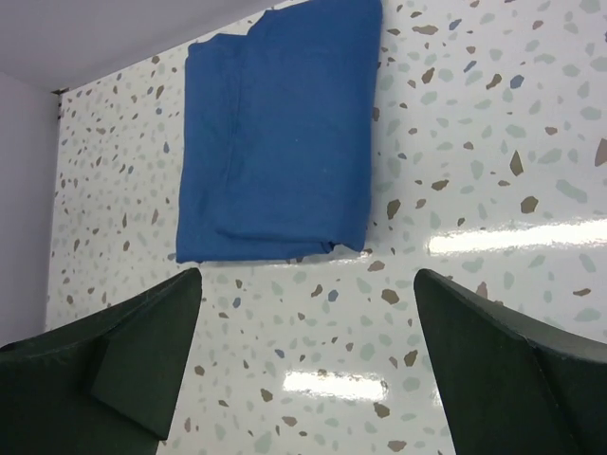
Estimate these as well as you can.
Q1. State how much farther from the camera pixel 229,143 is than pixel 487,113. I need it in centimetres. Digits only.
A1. 6.9

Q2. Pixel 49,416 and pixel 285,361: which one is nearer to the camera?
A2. pixel 49,416

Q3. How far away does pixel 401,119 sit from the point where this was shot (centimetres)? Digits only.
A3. 44.6

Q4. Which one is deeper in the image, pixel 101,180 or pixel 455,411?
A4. pixel 101,180

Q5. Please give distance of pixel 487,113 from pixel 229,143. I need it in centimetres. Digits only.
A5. 30.4

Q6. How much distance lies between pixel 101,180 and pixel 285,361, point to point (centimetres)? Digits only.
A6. 49.1

